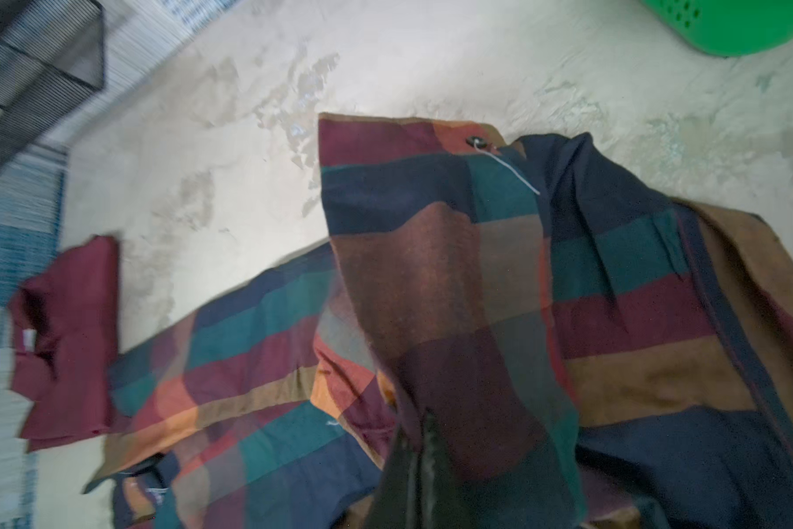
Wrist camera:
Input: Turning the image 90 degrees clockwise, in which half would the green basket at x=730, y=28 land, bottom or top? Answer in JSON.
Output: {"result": "bottom"}
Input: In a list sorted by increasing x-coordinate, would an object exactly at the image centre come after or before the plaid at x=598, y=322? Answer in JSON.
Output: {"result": "before"}
